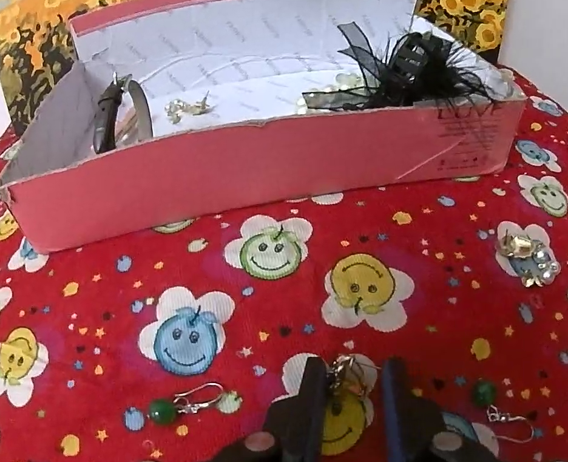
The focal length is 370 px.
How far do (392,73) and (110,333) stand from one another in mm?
179

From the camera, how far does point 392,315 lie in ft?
0.445

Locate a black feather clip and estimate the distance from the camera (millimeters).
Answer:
(412, 69), 160 millimeters

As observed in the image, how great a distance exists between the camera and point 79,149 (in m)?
0.241

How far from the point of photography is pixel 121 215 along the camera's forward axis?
0.167 meters

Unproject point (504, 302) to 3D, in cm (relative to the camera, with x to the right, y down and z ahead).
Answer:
(9.3, 2.9, 13.5)

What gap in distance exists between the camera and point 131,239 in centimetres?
17.3

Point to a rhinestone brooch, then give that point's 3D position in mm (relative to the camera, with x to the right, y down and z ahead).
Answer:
(528, 256), at (117, 10, 151)

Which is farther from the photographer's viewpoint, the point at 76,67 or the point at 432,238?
the point at 76,67

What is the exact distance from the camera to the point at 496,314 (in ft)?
0.430

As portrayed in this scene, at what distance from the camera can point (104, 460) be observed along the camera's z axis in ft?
0.337

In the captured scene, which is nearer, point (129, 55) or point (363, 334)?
point (363, 334)

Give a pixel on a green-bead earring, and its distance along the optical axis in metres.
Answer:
[185,402], 0.117 metres

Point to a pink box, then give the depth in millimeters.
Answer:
(261, 177), 169 millimeters

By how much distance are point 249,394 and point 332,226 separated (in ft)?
0.277

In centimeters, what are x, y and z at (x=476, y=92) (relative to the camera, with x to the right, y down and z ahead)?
(9.2, -7.3, 15.9)

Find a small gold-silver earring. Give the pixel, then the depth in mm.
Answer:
(349, 371), 120 mm

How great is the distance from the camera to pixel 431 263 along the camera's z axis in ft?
0.498

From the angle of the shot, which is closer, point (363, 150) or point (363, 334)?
point (363, 334)

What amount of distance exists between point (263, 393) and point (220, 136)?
9.9cm

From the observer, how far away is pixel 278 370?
12.4 cm

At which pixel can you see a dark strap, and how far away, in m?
(106,113), 0.152 m

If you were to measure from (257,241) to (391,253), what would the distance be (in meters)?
0.059
